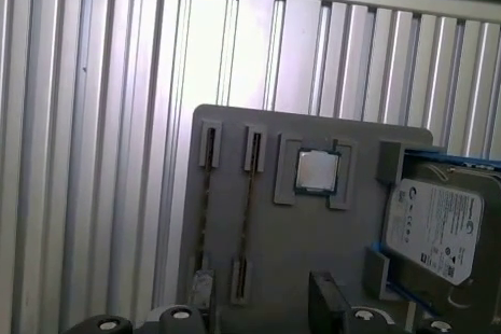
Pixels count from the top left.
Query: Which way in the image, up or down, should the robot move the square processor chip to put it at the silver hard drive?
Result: down
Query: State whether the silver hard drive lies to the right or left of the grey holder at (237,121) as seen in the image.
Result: right
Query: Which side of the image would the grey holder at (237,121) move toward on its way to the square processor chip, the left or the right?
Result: right
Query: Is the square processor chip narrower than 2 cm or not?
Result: no
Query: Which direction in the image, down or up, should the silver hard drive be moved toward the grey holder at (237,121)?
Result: up
